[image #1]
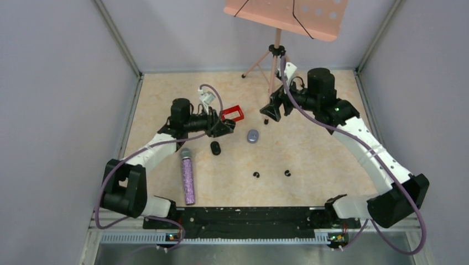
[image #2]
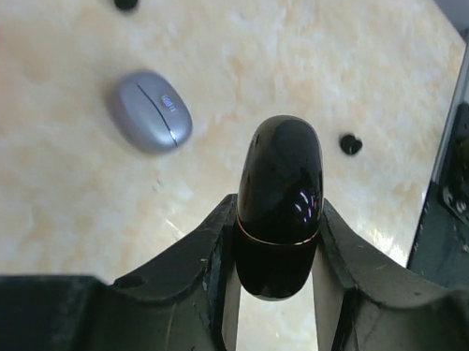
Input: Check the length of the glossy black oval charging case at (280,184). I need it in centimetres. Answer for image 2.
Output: 5.6
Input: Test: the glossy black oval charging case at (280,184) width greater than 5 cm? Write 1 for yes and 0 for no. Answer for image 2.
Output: 0
